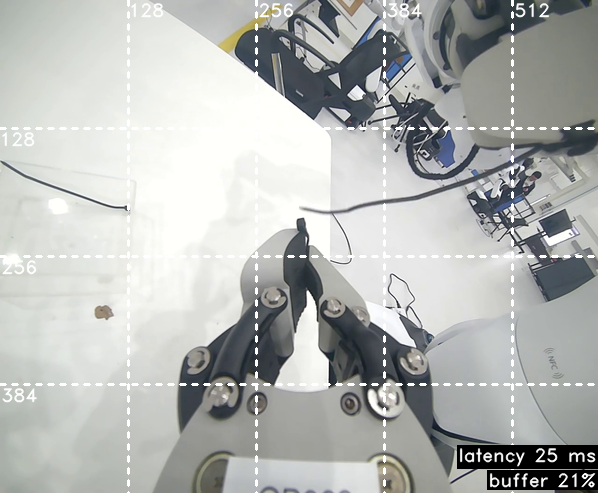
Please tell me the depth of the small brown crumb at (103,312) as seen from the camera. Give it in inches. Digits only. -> 6.9
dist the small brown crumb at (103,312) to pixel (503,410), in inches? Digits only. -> 19.1
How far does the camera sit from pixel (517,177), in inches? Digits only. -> 162.2
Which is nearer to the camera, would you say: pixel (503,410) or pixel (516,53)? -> pixel (516,53)
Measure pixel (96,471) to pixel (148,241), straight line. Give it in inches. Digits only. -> 7.2
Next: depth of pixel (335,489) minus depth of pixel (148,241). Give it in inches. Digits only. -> -7.1
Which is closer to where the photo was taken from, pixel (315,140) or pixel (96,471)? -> pixel (96,471)
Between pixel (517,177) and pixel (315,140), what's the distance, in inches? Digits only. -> 220.2
